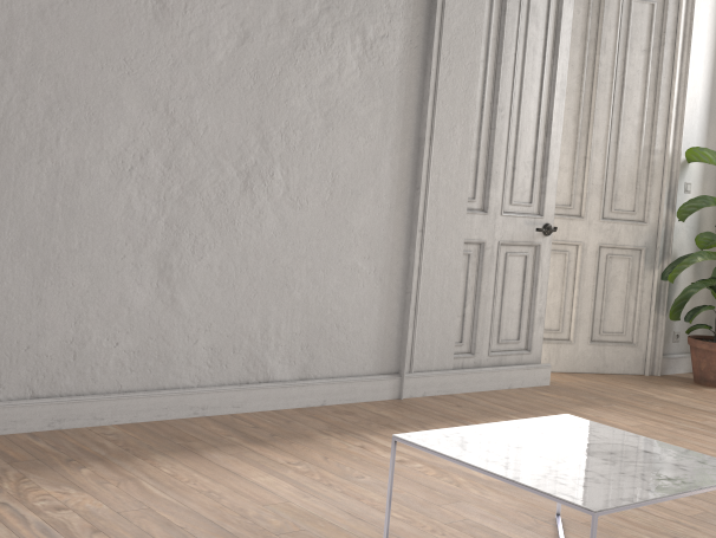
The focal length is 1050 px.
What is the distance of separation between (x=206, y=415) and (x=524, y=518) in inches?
72.5

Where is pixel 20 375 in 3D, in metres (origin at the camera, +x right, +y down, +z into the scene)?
(-1.43, 0.45, 4.62)

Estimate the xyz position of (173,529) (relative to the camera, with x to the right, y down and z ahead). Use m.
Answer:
(-0.60, 0.85, 3.57)

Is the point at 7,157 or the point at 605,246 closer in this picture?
the point at 7,157

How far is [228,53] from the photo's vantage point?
16.5 ft

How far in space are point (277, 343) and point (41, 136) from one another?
61.9 inches

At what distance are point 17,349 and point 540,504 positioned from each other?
2.28 metres

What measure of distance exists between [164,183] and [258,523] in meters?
1.84

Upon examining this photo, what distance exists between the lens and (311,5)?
526cm

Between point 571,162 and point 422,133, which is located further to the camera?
point 571,162

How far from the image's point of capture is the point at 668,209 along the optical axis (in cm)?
723

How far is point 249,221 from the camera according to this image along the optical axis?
5.21 m

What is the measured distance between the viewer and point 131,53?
473cm

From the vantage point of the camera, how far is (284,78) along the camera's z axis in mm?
5218

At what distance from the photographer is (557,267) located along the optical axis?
23.2ft

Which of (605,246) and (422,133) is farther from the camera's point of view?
(605,246)

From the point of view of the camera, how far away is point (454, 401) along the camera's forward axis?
19.5ft

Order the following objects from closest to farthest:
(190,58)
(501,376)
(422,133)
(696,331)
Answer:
1. (190,58)
2. (422,133)
3. (501,376)
4. (696,331)

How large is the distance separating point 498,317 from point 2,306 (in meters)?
2.98

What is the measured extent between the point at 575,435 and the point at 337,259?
2.24m

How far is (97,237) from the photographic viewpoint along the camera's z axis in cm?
475

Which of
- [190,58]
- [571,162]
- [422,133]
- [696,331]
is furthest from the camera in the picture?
[696,331]

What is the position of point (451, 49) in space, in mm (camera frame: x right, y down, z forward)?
(530, -1245, 5858)
